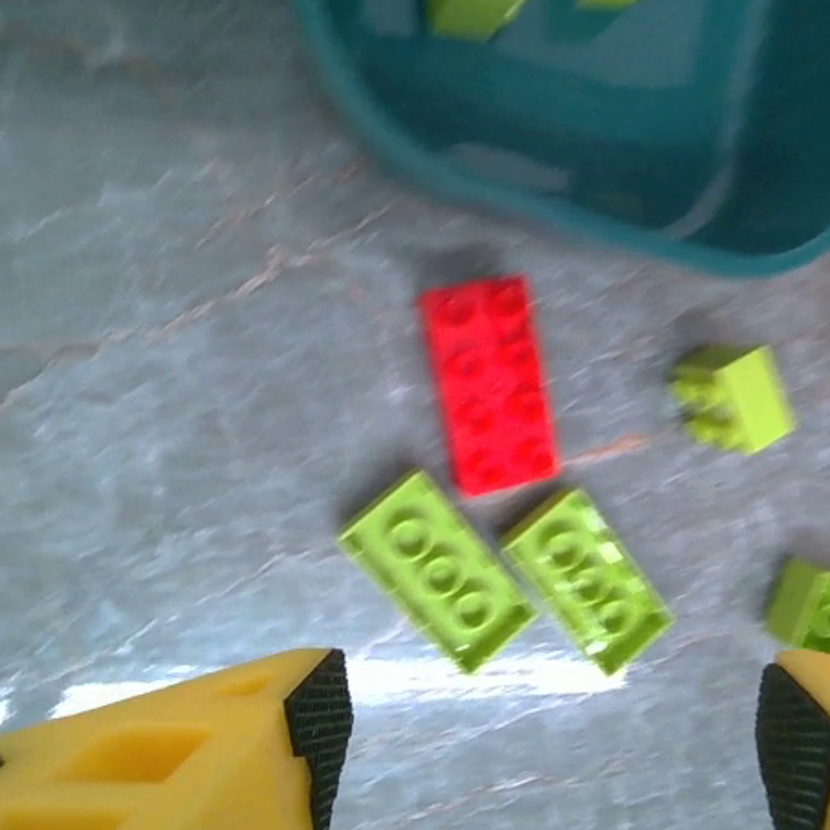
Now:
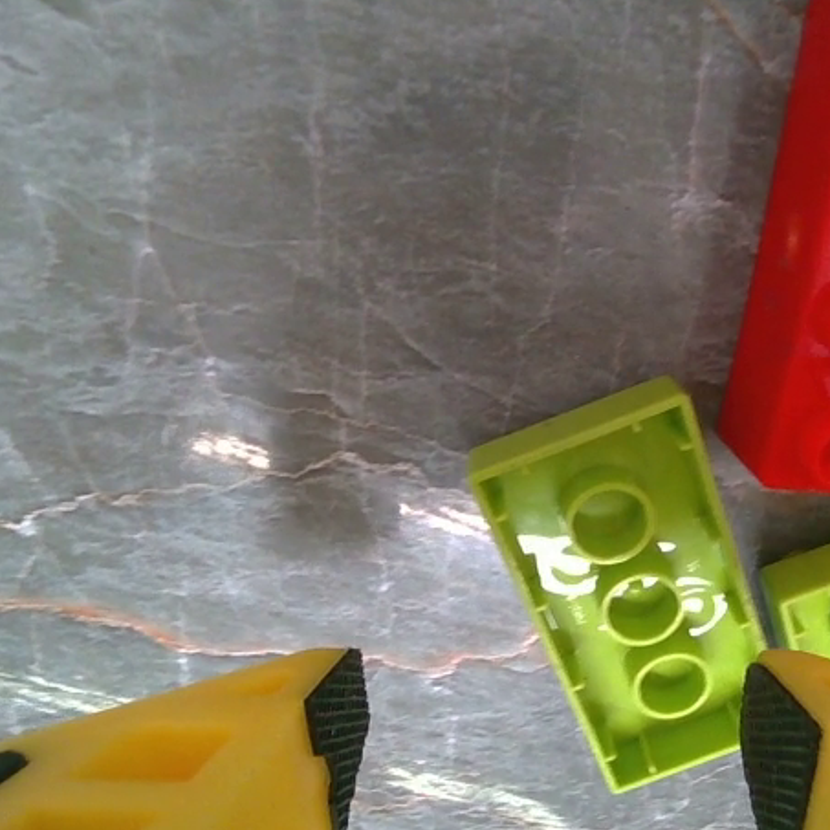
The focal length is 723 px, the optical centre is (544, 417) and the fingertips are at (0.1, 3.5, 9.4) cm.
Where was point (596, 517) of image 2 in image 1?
[406, 538]
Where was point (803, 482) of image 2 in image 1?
[480, 489]
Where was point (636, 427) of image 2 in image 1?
[407, 492]
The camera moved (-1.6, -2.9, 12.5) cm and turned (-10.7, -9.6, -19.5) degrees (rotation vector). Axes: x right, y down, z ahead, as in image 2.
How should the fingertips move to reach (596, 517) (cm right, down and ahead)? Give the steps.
Match in image 1: (406, 538)
Lens distortion: small
With the camera's turn undone = (406, 538) rotated by (10.7, 9.6, 19.5) degrees = (519, 372)
Shift in y = 372 - 517 = -145 px
Pixels from centre = 372 - 417 = -45 px
Depth = (focal length * move down - pixels from centre * move ahead) / shift = (723 * (-2.9) - (-45) * 12.5) / (-145) = (-2096.7 - (-562.5)) / (-145) = -1534.2 / (-145) = 10.6 cm
Right of the camera = (x - centre x) * depth / focal length = (596 - 544) * 10.6 / 723 = 0.8 cm
Down from the camera = (y - centre y) * depth / focal length = (517 - 417) * 10.6 / 723 = 1.5 cm
Offset = (right, down, depth) - fingertips = (0.8, 1.5, 10.6) - (0.1, 3.5, 9.4) = (0.7, -2.0, 1.2) cm
Would the fingertips close on that exact spot? no
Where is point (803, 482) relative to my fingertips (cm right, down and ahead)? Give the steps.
Match in image 1: (480, 489)
Lens distortion: small
With the camera's turn undone = (480, 489) rotated by (10.7, 9.6, 19.5) degrees = (602, 351)
Shift in x = 602 - 803 = -201 px
Pixels from centre = 602 - 544 = 58 px
Depth = (focal length * move right - pixels from centre * move ahead) / shift = (723 * (-1.6) - 58 * 12.5) / (-201) = (-1156.8 - 725) / (-201) = -1881.8 / (-201) = 9.4 cm
Right of the camera = (x - centre x) * depth / focal length = (803 - 544) * 9.4 / 723 = 3.4 cm
Down from the camera = (y - centre y) * depth / focal length = (482 - 417) * 9.4 / 723 = 0.8 cm
Offset = (right, down, depth) - fingertips = (3.4, 0.8, 9.4) - (0.1, 3.5, 9.4) = (3.3, -2.7, 0.0) cm
Would the fingertips close on that exact spot? no
